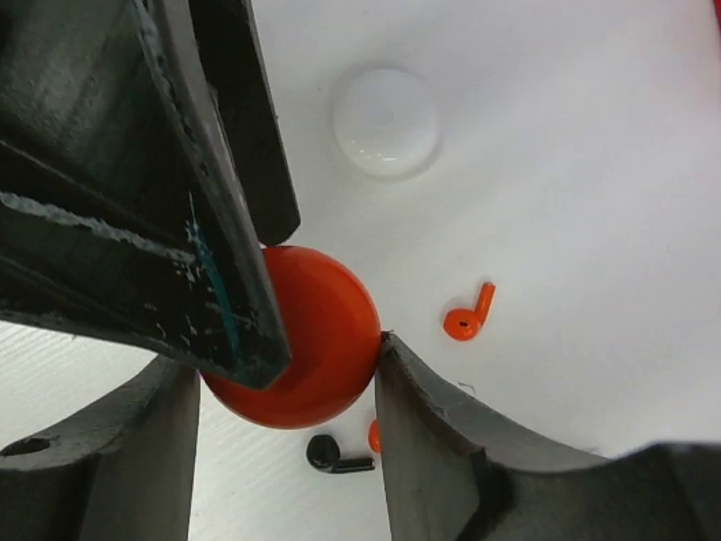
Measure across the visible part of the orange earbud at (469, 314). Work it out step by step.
Real span ≈ 3.0 cm
Edge pixels: (449, 335), (493, 292)
Span in pixels = √((493 − 449)² + (335 − 292)²) = 62 px
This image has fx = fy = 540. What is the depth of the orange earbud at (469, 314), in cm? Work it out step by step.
Depth = focal length × real span ÷ span in pixels = 540 × 3.0 ÷ 62 = 26.1 cm
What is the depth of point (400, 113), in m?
0.243
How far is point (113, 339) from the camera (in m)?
0.103
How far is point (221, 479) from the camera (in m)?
0.249
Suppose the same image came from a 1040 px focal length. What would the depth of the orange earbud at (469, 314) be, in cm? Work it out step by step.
Depth = focal length × real span ÷ span in pixels = 1040 × 3.0 ÷ 62 = 50.3 cm
